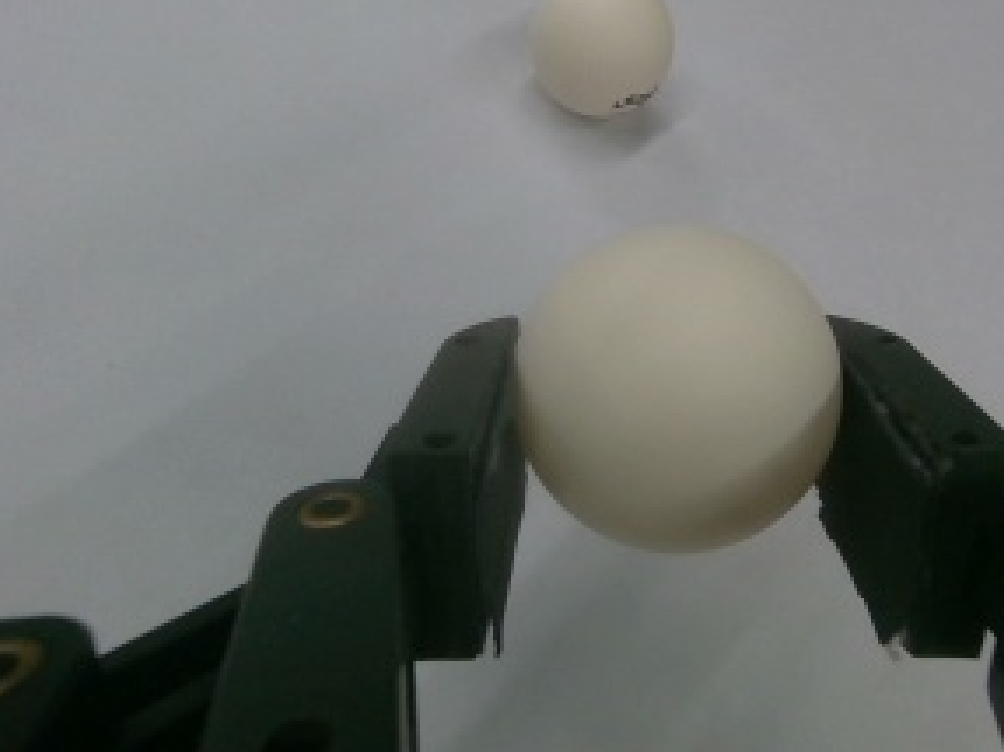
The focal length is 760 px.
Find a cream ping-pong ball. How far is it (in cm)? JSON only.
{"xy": [680, 358], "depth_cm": 6.7}
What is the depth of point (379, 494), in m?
0.07
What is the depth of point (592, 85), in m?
0.20
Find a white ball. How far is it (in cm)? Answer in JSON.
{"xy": [603, 26], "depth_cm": 19.6}
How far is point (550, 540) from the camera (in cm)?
16.3
